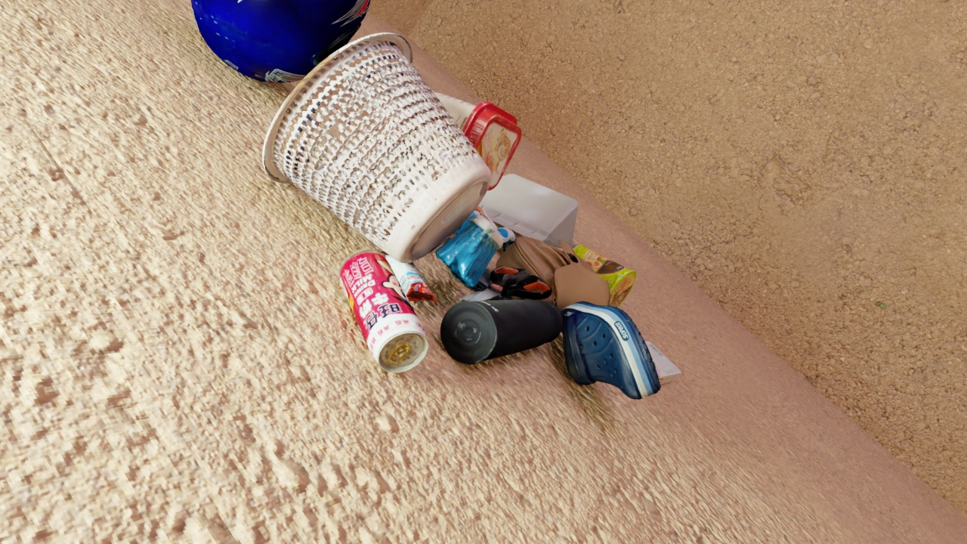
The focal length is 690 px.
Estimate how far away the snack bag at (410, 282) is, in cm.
82.2
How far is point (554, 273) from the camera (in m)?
1.089
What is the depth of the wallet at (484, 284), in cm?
102.5
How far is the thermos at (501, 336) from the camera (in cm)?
85.7
